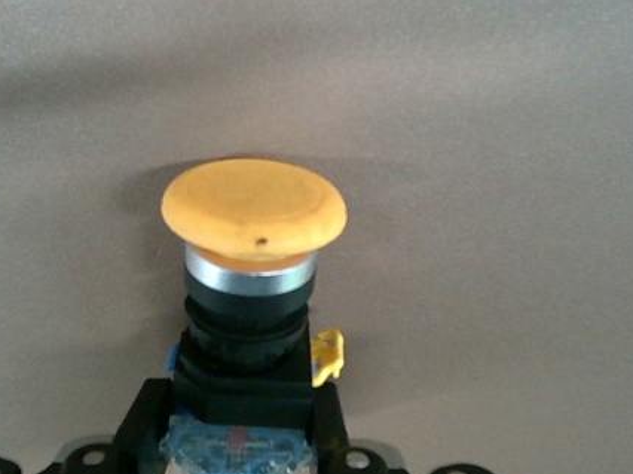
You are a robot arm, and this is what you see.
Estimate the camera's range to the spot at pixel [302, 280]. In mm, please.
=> Roughly 122 mm from the viewpoint.
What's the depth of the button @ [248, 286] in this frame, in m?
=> 0.117 m, roughly.
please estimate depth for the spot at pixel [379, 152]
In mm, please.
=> Roughly 138 mm.
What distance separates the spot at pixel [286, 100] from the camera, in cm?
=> Around 13.0 cm.
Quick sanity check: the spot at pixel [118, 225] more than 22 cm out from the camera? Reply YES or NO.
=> NO.
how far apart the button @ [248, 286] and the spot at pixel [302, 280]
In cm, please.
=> Just about 1.2 cm.
